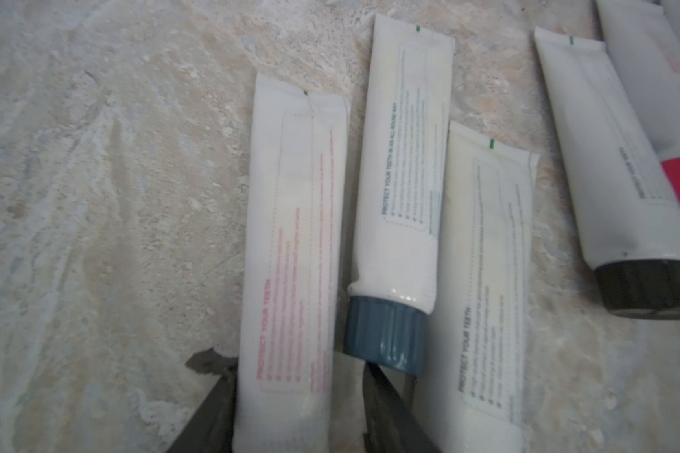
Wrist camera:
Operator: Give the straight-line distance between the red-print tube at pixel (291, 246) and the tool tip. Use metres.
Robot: 0.041
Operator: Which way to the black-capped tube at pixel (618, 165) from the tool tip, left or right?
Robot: right
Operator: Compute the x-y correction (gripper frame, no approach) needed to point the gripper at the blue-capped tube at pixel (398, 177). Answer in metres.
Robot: 0.038 to the right / 0.053 up
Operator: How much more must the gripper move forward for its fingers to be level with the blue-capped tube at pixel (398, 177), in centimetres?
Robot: 4.2
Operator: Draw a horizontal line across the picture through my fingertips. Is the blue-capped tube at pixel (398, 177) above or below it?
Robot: above
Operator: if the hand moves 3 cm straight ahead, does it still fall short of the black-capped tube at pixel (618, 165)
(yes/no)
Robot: yes
